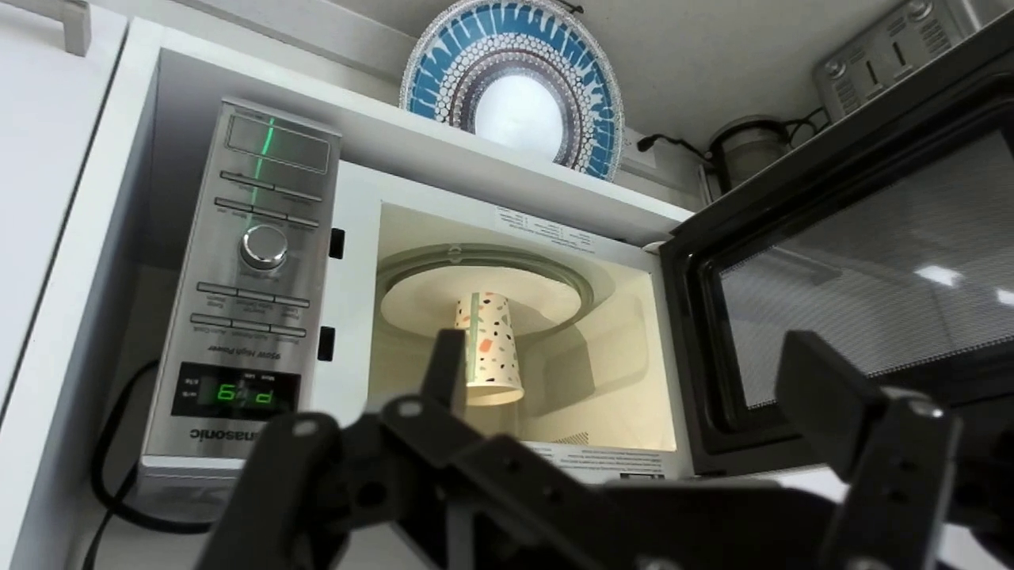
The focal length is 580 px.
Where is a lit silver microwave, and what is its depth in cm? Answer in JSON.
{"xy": [261, 294], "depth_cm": 38.2}
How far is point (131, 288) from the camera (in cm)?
53.7
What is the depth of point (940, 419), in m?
0.113
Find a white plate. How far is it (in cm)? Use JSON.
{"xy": [412, 296], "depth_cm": 65.0}
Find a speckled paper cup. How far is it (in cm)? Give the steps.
Location: (499, 341)
Edge pixels: (479, 291), (496, 405)
Apparent size = √((496 - 479)² + (405 - 291)²) = 115 px
Physical size ≈ 12.9 cm
Depth = focal length · physical size / apparent size = 580 · 12.9 / 115 = 65.1 cm
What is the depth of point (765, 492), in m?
0.095
